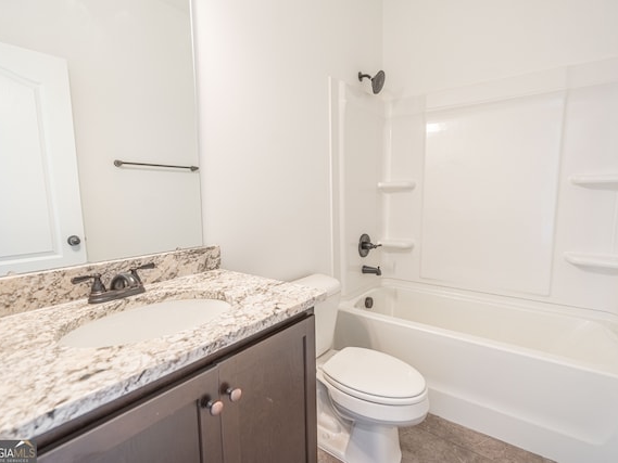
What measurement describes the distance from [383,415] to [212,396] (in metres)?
0.82

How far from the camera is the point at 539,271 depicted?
1.82 meters

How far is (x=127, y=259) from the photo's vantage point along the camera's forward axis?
3.24 feet

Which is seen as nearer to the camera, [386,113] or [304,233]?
[304,233]

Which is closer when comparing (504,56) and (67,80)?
(67,80)

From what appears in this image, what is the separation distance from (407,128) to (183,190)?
173 centimetres

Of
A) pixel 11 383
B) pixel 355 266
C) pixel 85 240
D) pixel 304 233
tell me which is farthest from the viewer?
pixel 355 266

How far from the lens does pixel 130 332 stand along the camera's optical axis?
0.86 m

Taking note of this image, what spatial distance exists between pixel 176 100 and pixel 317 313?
42.7 inches

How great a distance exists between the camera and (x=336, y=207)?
72.6 inches

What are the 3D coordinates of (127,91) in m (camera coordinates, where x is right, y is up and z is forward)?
(-0.60, 0.47, 1.02)

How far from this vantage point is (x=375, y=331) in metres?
1.77

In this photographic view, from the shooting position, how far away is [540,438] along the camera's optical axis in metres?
1.37

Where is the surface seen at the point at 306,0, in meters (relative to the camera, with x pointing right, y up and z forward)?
(-0.01, 1.22, 1.59)

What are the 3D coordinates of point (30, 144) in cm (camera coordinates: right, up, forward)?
(-74, 23, 82)

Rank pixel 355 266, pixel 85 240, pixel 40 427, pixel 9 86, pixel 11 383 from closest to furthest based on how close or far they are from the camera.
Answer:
1. pixel 40 427
2. pixel 11 383
3. pixel 9 86
4. pixel 85 240
5. pixel 355 266

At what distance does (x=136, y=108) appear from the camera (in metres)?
1.04

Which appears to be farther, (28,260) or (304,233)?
(304,233)

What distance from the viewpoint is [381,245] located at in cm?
228

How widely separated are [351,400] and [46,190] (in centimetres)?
127

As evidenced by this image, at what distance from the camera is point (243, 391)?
2.31 feet

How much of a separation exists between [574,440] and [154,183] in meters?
2.04

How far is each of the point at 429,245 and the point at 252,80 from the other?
1.62 m
